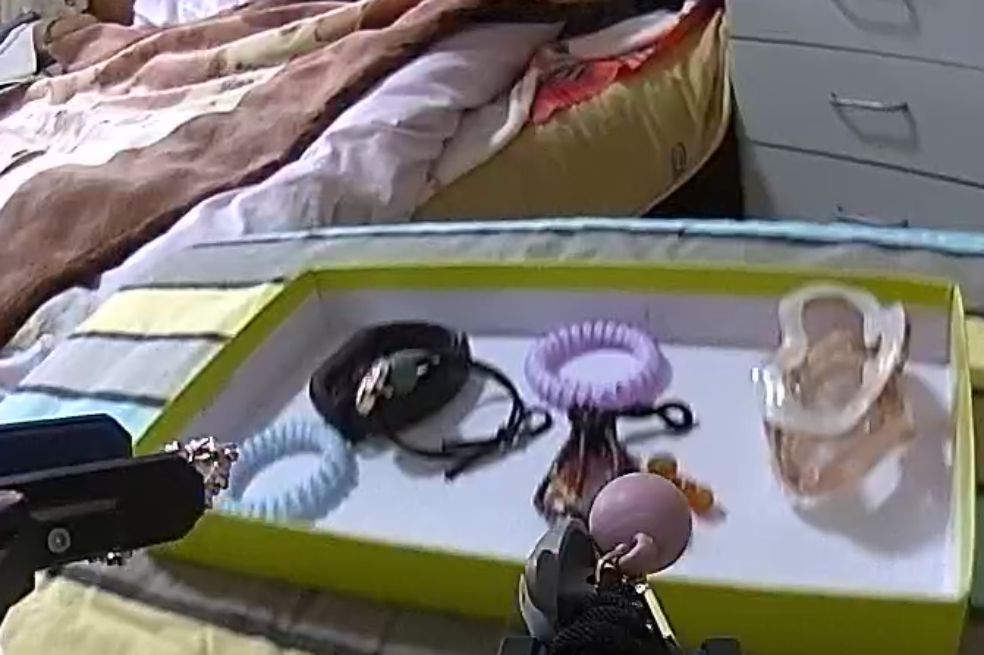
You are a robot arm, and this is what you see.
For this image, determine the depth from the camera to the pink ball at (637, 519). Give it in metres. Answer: About 0.13 m.
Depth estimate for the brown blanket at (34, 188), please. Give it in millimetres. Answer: About 801 mm.
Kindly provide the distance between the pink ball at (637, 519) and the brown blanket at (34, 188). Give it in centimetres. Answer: About 96 cm.
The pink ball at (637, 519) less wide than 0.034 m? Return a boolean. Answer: True
